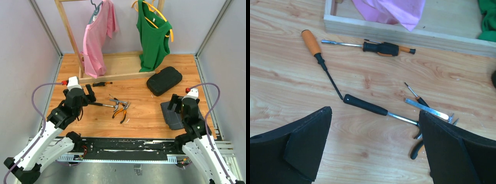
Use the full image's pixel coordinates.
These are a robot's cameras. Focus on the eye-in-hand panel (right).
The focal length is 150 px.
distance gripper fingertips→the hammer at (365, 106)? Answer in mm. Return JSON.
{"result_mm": 198}
